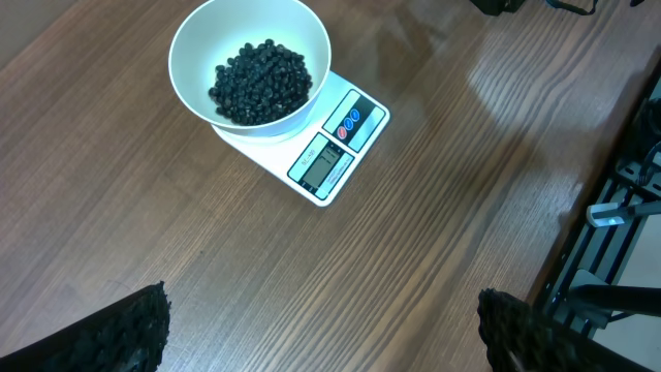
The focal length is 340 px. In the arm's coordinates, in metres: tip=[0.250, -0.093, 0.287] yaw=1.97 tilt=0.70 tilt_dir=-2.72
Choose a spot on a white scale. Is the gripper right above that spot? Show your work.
White scale: pixel (313, 156)
Spot straight below the gripper: (335, 280)
Offset right in the image ≈ -0.026 m
Offset up in the image ≈ 0.144 m
Image right, in the arm's axes = (cos(yaw), sin(yaw)) = (cos(1.97), sin(1.97)) = (-0.389, 0.921)
Image up, in the arm's axes = (-sin(yaw), cos(yaw)) = (-0.921, -0.389)
Move = offset right · image right + offset up · image up = -0.026 · (-0.389, 0.921) + 0.144 · (-0.921, -0.389) = (-0.123, -0.080) m
Goal = tip + move = (0.250, -0.093) + (-0.123, -0.080) = (0.127, -0.173) m
Length of the move = √((-0.123)² + (-0.080)²) = 0.147 m
Lined up (within 0.02 m)? 0.147 ≥ 0.02, so no
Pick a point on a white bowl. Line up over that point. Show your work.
White bowl: pixel (228, 24)
Spot straight below the gripper: (335, 280)
Offset right in the image ≈ -0.125 m
Offset up in the image ≈ 0.286 m
Image right, in the arm's axes = (cos(yaw), sin(yaw)) = (cos(1.97), sin(1.97)) = (-0.389, 0.921)
Image up, in the arm's axes = (-sin(yaw), cos(yaw)) = (-0.921, -0.389)
Move = offset right · image right + offset up · image up = -0.125 · (-0.389, 0.921) + 0.286 · (-0.921, -0.389) = (-0.215, -0.226) m
Goal = tip + move = (0.250, -0.093) + (-0.215, -0.226) = (0.035, -0.319) m
Length of the move = √((-0.215)² + (-0.226)²) = 0.312 m
Already lined up (within 0.02 m)? 0.312 ≥ 0.02, so no
